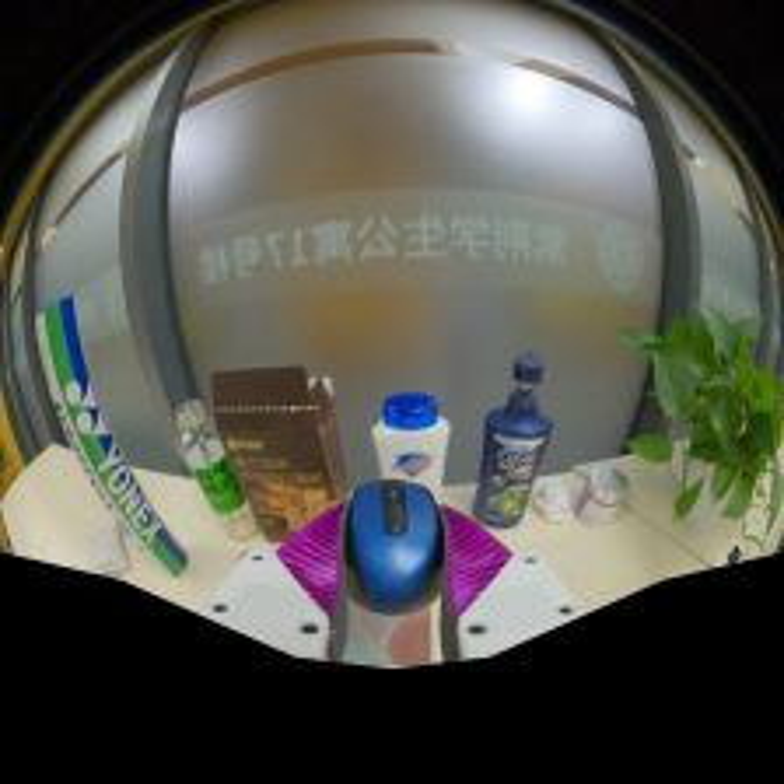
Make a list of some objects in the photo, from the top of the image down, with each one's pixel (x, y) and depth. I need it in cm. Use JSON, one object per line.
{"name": "white bottle blue cap", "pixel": [411, 411], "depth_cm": 29.5}
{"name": "brown cardboard box", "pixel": [278, 428], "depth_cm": 27.8}
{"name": "dark blue pump bottle", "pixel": [516, 442], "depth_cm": 30.9}
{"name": "white tin can", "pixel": [603, 491], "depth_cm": 32.4}
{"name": "crumpled white paper", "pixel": [551, 498], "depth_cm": 37.5}

